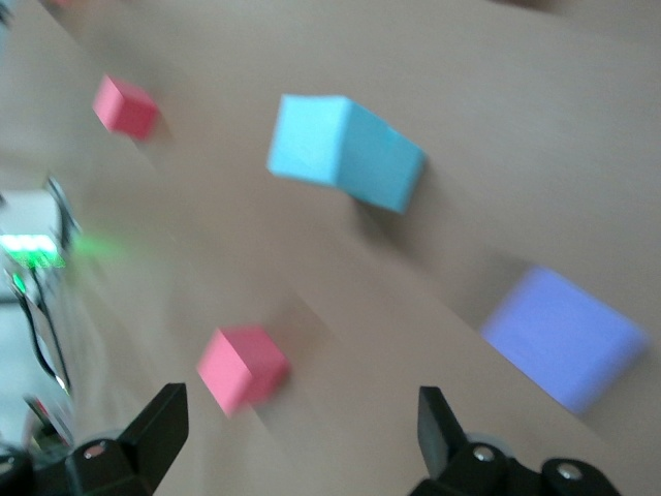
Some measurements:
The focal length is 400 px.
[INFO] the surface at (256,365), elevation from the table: 52 mm
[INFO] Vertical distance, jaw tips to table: 207 mm
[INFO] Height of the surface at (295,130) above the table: 124 mm
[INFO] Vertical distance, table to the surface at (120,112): 52 mm
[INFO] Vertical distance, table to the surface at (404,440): 0 mm
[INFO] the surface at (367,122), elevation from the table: 89 mm
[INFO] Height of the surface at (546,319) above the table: 63 mm
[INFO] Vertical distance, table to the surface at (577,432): 0 mm
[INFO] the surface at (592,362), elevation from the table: 62 mm
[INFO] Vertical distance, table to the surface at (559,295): 63 mm
